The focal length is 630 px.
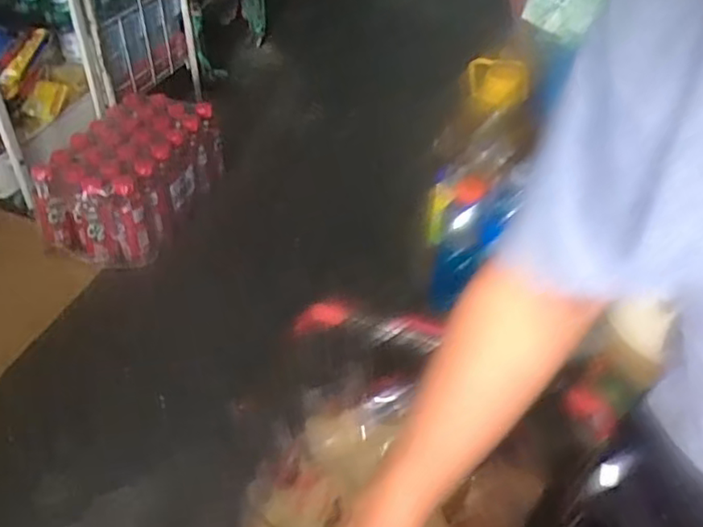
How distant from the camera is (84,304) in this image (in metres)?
0.98

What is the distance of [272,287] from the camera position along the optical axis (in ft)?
3.83

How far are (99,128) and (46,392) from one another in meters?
0.46

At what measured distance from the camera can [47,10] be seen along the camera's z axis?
118.6 cm

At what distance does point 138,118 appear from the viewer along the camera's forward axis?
44.31 inches

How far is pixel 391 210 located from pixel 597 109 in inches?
36.66

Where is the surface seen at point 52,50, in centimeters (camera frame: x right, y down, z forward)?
(-53.5, -38.1, 108.4)

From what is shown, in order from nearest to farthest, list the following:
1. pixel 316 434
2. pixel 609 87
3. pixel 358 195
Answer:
pixel 609 87 < pixel 316 434 < pixel 358 195

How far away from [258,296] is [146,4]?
2.240ft

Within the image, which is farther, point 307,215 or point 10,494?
point 307,215

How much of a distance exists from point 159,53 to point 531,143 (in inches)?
32.33

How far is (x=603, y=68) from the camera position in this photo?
0.25 meters

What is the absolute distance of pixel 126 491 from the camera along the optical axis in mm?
716

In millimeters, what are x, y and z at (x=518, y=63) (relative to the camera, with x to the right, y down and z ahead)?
(230, -276, 858)

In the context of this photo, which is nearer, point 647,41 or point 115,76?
point 647,41

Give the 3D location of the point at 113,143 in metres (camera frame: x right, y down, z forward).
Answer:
(-0.419, -0.213, 1.081)

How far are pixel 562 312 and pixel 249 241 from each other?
836 millimetres

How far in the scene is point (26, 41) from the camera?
1025mm

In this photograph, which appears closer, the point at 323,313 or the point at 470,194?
the point at 323,313

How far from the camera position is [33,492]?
0.75m

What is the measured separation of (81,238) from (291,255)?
371 mm

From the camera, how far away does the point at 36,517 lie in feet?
2.38

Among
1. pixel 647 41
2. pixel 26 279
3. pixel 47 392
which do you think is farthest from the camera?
pixel 26 279
